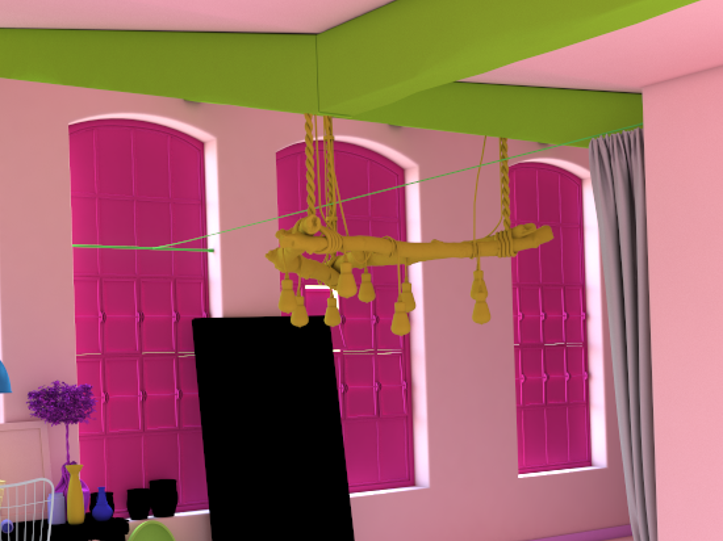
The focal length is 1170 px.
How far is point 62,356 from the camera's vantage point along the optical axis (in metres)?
8.11

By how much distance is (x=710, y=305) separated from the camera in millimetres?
4803

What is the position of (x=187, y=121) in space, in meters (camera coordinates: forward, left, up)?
(8.92, 1.33, 1.13)

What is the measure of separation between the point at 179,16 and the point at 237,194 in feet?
16.7

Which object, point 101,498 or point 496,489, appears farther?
point 496,489

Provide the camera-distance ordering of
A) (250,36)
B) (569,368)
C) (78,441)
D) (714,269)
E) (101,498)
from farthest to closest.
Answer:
(569,368), (78,441), (101,498), (714,269), (250,36)

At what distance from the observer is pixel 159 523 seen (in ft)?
26.9

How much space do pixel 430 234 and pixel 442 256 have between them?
4.00 m

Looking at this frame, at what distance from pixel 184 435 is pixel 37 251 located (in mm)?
1863

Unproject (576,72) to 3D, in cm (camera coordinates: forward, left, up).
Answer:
(481, -86, 79)

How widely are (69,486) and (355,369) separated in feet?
10.5

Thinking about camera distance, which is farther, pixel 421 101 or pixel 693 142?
pixel 421 101

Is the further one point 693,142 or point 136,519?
point 136,519

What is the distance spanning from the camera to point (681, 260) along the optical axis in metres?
4.92

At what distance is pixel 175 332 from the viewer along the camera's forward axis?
8.92 meters

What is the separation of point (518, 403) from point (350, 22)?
25.1 feet

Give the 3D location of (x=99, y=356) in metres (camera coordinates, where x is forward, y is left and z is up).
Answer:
(8.51, 1.94, -0.63)

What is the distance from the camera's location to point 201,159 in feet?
30.2

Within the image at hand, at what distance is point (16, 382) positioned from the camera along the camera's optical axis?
25.9ft

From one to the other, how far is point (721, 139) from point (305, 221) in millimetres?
1902

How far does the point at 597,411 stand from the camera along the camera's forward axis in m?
11.7

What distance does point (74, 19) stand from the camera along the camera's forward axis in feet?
16.1

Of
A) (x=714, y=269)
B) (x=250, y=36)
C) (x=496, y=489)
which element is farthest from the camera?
(x=496, y=489)
